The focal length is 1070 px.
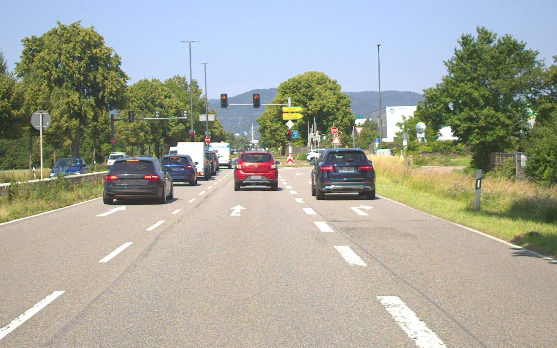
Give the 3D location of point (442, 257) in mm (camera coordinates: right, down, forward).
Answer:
(2350, 1191, 15265)

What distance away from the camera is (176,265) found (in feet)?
46.7

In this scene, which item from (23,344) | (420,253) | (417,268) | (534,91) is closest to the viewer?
(23,344)

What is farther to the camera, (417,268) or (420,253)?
(420,253)

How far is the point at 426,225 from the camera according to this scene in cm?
2165

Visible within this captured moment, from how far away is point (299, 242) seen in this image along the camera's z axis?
17.5 meters

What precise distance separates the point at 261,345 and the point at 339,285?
12.6ft

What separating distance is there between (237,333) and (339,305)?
1.92m

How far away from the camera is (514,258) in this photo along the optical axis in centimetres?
1511

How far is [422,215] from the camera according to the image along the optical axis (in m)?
25.3

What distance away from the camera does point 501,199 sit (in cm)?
2896

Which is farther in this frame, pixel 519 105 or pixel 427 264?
pixel 519 105

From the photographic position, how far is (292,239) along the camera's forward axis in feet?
60.0

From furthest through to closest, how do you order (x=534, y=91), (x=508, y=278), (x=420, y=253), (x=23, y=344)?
(x=534, y=91), (x=420, y=253), (x=508, y=278), (x=23, y=344)

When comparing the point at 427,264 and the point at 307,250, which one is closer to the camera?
the point at 427,264

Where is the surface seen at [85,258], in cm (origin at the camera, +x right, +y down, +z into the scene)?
(-274, 119, 1511)

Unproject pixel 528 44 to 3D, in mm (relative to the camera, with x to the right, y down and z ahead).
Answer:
(15391, -7953, 65592)

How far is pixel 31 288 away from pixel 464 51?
56.6 metres

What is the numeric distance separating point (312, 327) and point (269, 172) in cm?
3170

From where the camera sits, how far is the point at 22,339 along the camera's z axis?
8.53 meters

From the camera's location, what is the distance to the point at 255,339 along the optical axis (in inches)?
336

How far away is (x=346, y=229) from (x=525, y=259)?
6.18 m

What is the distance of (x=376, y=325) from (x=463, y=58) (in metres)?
58.5
